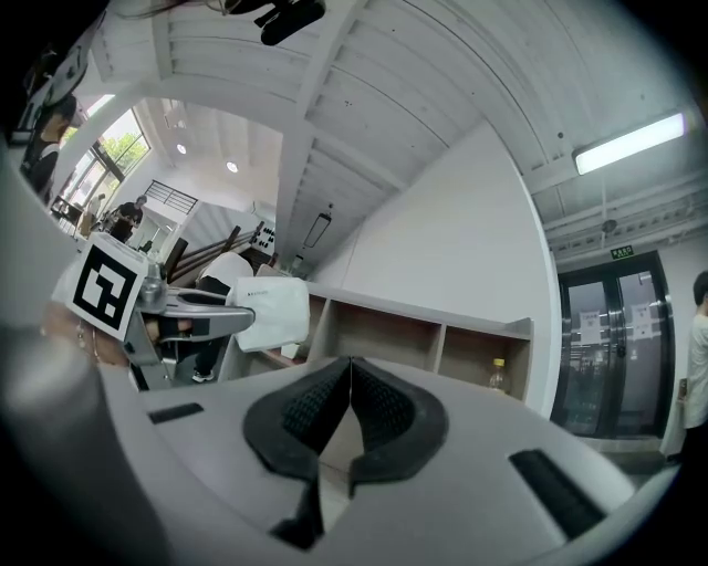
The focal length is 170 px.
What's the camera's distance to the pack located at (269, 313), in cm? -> 20 cm
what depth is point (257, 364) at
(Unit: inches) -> 22 in
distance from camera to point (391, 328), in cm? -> 52 cm
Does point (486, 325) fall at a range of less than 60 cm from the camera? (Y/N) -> Y
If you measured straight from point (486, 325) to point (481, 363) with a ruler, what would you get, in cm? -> 13 cm
